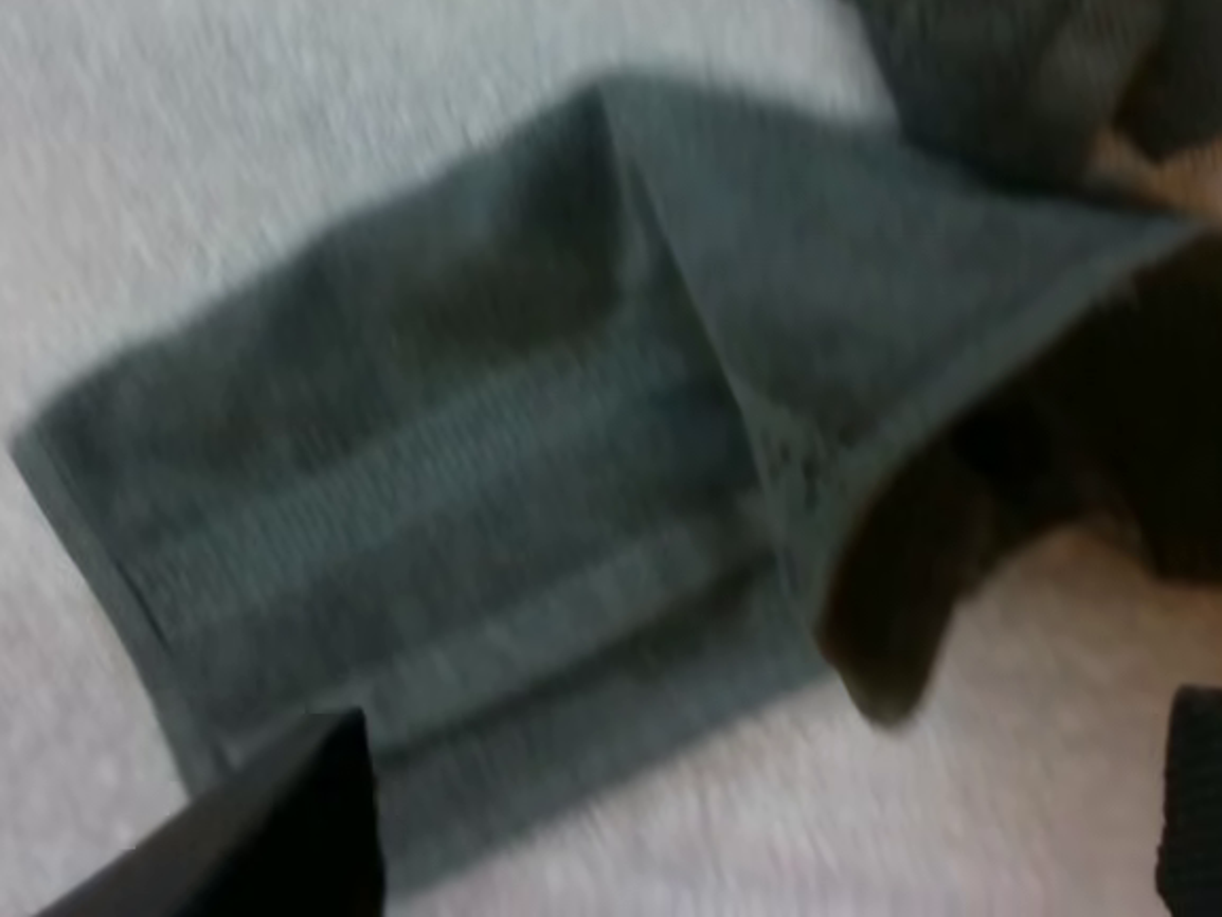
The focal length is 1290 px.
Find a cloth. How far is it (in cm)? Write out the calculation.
Position in the image: (704, 375)
Edges: (536, 119), (767, 697)
Size in pixels = √((767 − 536)² + (697 − 119)²) = 622 px
Physical size ≈ 15.0 cm
Distance from the camera = focal length × physical size / size in pixels = 1290 × 15.0 / 622 = 31.1 cm
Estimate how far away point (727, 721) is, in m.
0.31
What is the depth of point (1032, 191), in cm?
28.0
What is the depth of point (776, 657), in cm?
30.6
